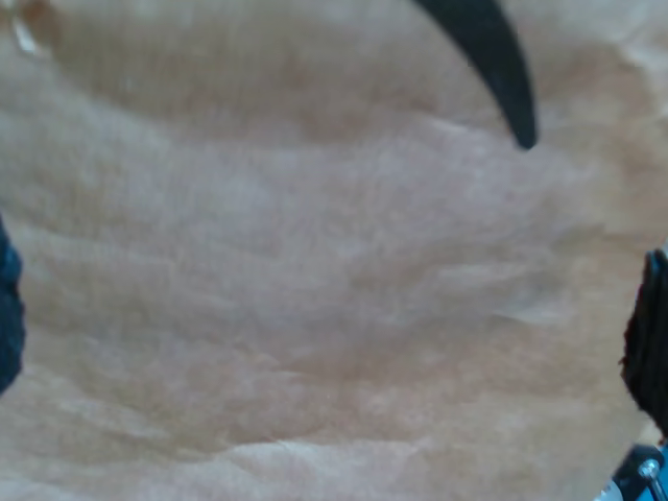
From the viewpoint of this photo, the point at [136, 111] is 0.195 m away.
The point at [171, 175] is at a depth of 0.206 m.
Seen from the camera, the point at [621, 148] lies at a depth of 0.229 m.
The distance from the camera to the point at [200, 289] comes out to 0.226 m.
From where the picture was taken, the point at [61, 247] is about 0.211 m away.
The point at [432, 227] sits 0.231 m from the camera.
